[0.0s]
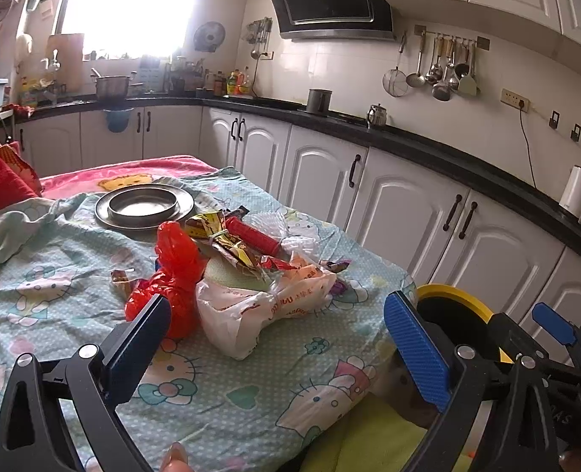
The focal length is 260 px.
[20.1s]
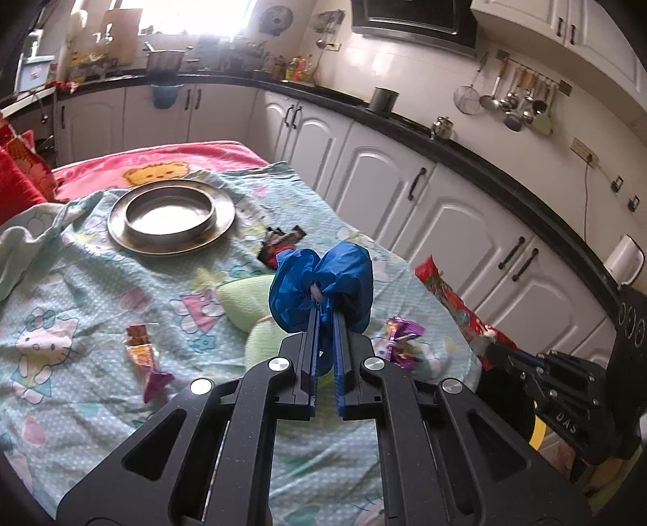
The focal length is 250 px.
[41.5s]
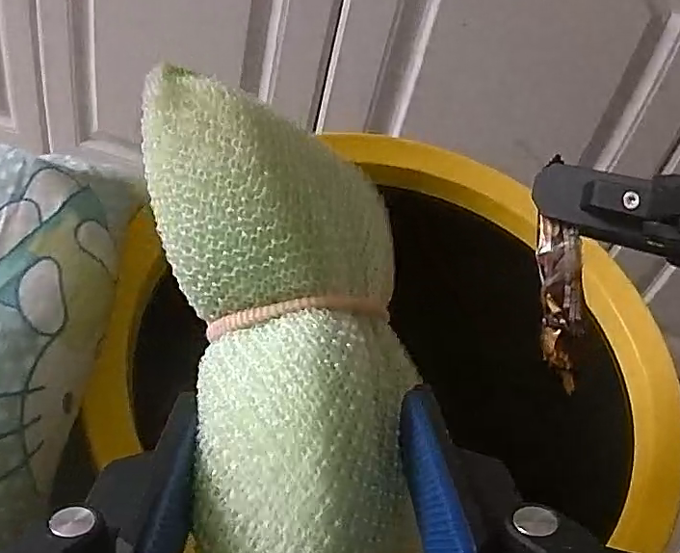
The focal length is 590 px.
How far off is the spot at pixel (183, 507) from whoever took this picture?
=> 9.0 cm
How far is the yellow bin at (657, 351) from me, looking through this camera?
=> 26.8 cm
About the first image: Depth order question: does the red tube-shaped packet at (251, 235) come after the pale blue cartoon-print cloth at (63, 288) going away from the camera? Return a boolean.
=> true
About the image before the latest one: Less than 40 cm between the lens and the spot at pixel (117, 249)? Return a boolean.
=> true
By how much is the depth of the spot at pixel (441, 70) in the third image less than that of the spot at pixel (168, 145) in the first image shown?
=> 91.0 cm
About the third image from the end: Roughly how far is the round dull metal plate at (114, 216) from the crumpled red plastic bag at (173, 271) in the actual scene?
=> 22.5 cm
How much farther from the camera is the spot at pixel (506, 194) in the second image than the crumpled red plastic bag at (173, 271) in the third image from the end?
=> 31.6 cm
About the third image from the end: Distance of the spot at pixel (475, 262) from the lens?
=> 70.3 cm
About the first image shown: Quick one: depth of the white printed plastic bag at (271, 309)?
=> 25.5 cm
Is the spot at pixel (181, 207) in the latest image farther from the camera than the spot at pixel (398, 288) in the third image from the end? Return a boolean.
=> false
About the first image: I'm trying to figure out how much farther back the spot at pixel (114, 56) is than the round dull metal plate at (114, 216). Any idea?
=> 91.4 cm
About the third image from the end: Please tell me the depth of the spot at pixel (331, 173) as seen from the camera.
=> 103.4 cm
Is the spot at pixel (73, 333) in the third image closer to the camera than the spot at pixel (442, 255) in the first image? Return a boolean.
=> true
